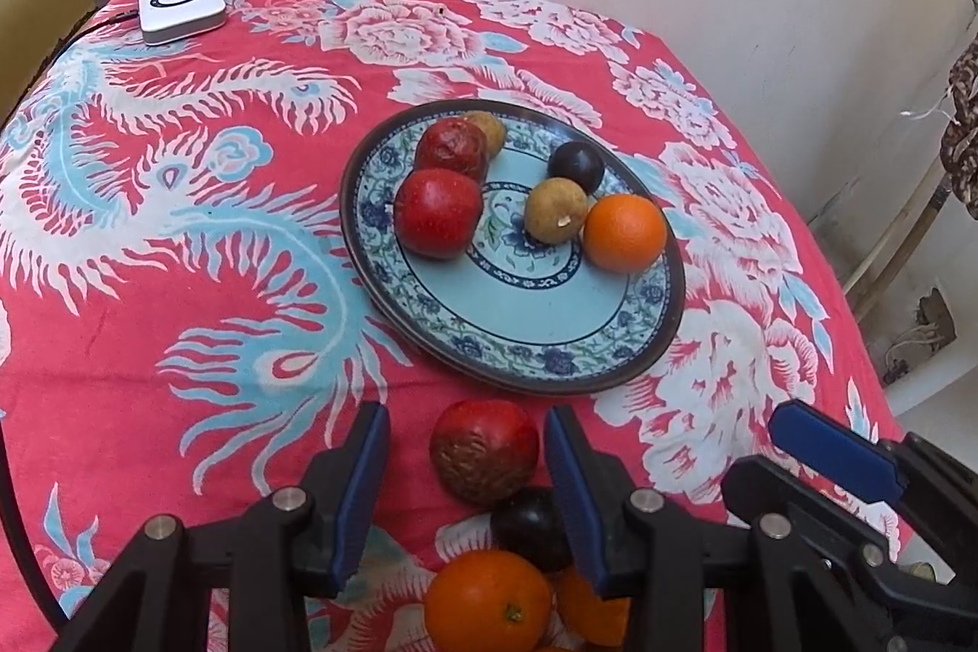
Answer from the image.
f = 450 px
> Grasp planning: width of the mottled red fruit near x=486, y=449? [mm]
30 millimetres.
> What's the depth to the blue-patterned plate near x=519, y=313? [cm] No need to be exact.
16 centimetres.
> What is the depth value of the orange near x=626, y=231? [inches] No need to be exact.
6 inches.
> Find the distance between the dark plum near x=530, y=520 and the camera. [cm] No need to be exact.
11 centimetres.
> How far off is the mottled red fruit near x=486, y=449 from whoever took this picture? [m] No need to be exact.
0.11 metres.
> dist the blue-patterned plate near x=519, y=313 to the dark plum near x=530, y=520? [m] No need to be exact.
0.08 metres.
